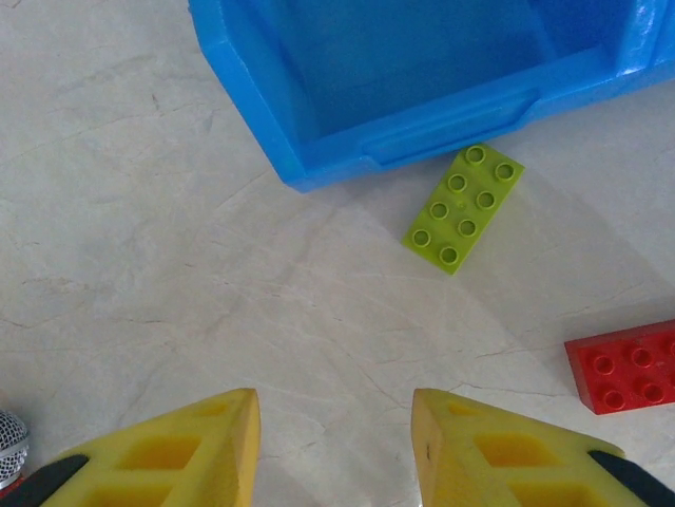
Side offset from my fingertips to the red lego at x=622, y=369? Tell me briefly. Roughly 5.2 inches right.
From the wrist cam's point of view, where is the lime green lego at x=471, y=190 relative to the gripper's aim, horizontally and vertically? Tell me briefly. Just 2.7 inches right and 0.4 inches up.
Along the approach vector, what's the offset from the TCP to the red lego at x=622, y=369? Tell me briefly. About 3.1 inches, forward only.
Looking down the gripper's axis, how far ahead of the tips is the lime green lego at x=471, y=190? Tell me briefly. The lime green lego at x=471, y=190: 5.1 inches.
